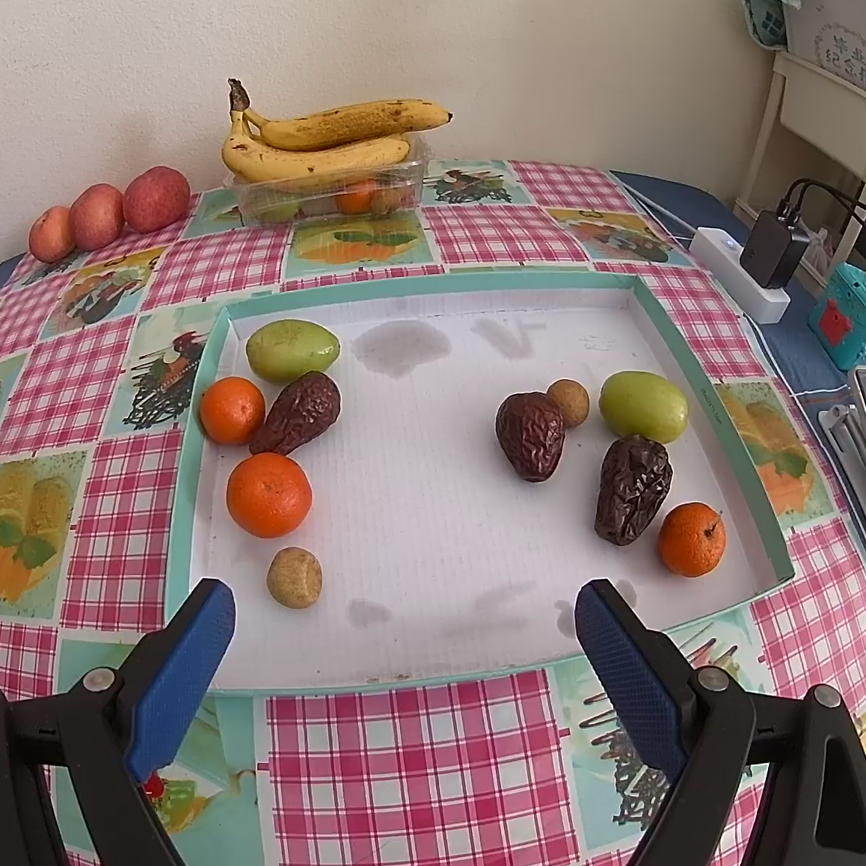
If the small brown fruit near (294, 577) tows the power strip behind it, which way is the pair heading in the image, left or right?
Answer: Left.
If the dark wrinkled date and the power strip traded places, would the power strip then be on the left or right of the dark wrinkled date in the photo?
Answer: Left.
Would a small pan to the left move the orange near (692, 540) closer to the edge of the picture?
Answer: Yes.
Looking through the camera, which side of the orange near (692, 540) does the small brown fruit near (294, 577) sit on, right or left?
Answer: Left.
